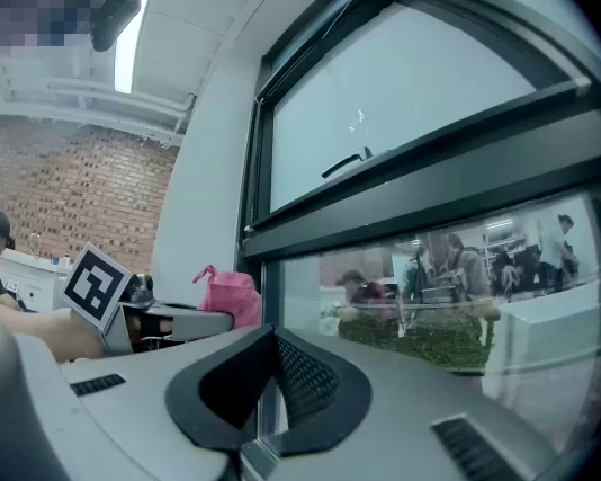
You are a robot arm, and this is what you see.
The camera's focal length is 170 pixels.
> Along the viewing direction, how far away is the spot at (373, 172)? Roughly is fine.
26 centimetres
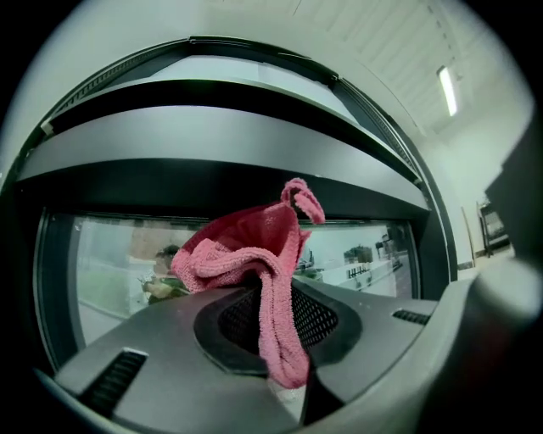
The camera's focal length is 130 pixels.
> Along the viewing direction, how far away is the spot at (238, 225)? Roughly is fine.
10 centimetres
